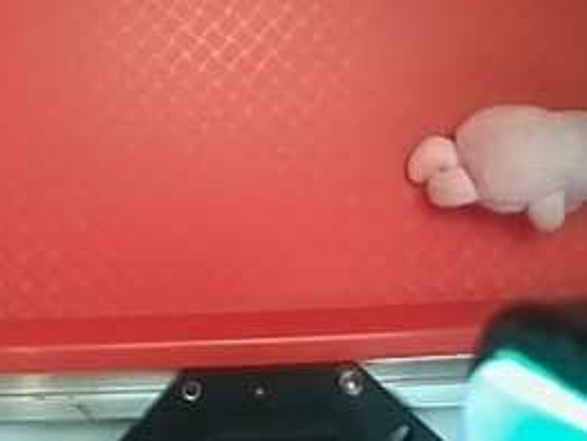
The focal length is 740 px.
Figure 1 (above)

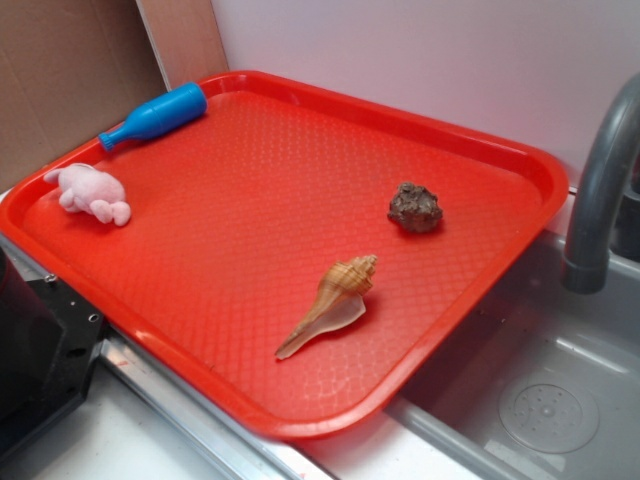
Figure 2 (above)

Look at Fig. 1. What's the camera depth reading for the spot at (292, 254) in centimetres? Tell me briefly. Maybe 29.3 centimetres.
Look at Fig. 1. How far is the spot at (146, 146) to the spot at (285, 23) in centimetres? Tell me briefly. Just about 7.4 centimetres.
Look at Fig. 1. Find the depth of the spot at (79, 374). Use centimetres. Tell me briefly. Roughly 28.5 centimetres.
